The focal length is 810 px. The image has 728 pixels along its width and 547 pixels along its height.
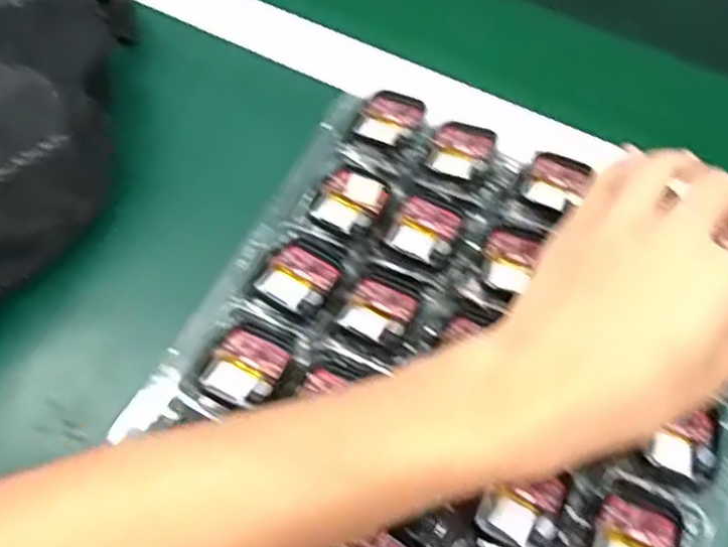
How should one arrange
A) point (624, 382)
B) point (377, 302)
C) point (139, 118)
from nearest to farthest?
point (624, 382) < point (377, 302) < point (139, 118)

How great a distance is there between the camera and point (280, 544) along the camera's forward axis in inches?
11.31

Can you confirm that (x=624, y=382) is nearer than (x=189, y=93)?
Yes

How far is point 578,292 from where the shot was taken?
1.027ft

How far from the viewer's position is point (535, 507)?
358 mm

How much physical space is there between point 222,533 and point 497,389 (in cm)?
10.7

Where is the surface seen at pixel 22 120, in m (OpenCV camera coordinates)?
(-0.177, -0.081, 0.430)

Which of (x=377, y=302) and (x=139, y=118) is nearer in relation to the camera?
(x=377, y=302)

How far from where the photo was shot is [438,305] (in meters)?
0.414

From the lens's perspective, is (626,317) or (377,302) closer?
(626,317)

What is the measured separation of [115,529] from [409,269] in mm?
201

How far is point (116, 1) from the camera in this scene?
1.655 ft

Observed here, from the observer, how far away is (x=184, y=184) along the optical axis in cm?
47.6

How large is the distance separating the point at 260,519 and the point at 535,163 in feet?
0.842

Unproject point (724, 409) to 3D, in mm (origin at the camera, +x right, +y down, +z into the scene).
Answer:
(170, 63, 374)

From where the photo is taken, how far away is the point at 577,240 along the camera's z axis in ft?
1.090

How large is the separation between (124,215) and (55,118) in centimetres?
6.4

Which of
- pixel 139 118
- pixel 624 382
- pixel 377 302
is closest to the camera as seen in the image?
pixel 624 382

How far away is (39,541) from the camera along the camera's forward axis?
277 mm

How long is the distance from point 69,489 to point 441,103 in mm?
289

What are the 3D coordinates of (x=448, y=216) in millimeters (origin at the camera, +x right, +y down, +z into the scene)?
(47, -32, 441)

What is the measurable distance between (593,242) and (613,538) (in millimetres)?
130

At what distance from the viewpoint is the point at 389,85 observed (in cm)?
48.2
